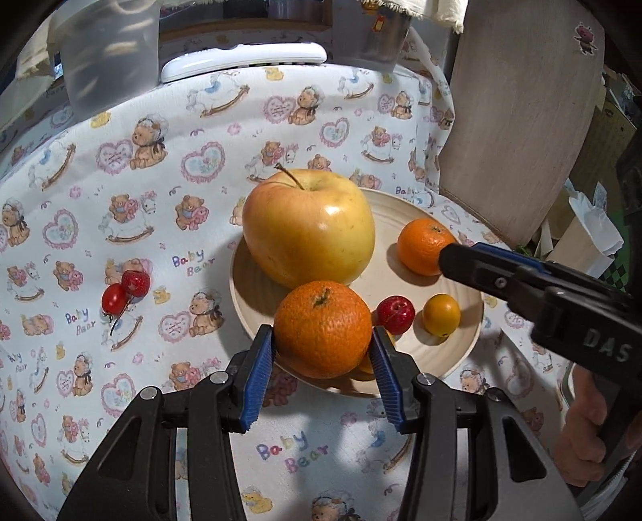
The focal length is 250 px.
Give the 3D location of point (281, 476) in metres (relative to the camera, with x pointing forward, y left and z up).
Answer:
(0.102, 0.022, -0.120)

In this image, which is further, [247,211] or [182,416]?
[247,211]

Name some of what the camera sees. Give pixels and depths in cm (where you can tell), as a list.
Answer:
- cream plate (461, 304)
- orange (323, 329): 10.0 cm
- tablecloth (249, 120): 16.2 cm
- small red fruit (395, 315): 15.3 cm
- yellow apple (309, 229): 12.8 cm
- small yellow-orange fruit (441, 315): 15.0 cm

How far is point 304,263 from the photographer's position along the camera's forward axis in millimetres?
135

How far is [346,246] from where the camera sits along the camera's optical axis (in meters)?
0.14

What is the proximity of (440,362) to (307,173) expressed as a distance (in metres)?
0.16

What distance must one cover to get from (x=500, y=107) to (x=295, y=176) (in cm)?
28.6

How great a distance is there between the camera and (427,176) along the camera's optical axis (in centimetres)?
33.2

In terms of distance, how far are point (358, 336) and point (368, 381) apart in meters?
0.05

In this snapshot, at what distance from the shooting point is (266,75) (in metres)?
0.14

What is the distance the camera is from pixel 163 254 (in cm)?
18.4

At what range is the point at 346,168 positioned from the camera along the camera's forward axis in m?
0.25

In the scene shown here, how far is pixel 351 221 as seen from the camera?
0.14 meters

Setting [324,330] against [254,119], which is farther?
[254,119]

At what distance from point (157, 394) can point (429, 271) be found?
0.19m

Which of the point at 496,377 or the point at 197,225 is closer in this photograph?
the point at 496,377

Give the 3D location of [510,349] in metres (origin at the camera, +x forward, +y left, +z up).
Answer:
(0.159, -0.166, -0.072)

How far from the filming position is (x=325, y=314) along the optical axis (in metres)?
0.10
